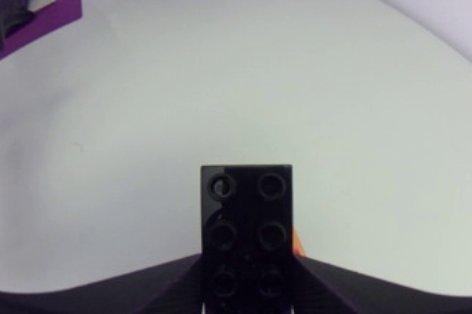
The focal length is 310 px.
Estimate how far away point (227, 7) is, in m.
0.461
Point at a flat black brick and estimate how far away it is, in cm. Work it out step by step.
Pixel: (246, 246)
Edge pixels: (201, 253), (293, 251)
Size in pixels = sqrt((293 - 201)^2 + (253 - 251)^2) = 92 px
Actual size ≈ 3.1 cm
Depth = focal length * actual size / size in pixels = 310 * 3.1 / 92 = 10.4 cm
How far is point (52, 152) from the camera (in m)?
0.287
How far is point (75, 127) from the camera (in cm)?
30.7
